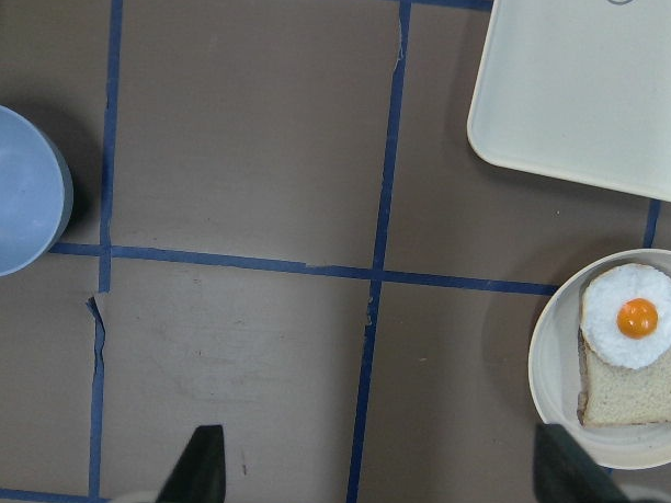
Operator: What's the camera depth reading for the surface at 359,274?
Robot: 45.3 centimetres
Operator: What's the camera depth reading for the surface at 553,331?
Robot: 45.2 centimetres
Operator: What's the camera depth reading for the surface at 23,262?
Robot: 39.3 centimetres
